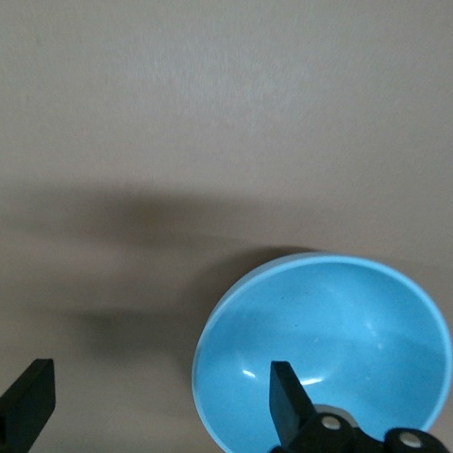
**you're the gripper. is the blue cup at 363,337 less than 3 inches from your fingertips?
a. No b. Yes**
a

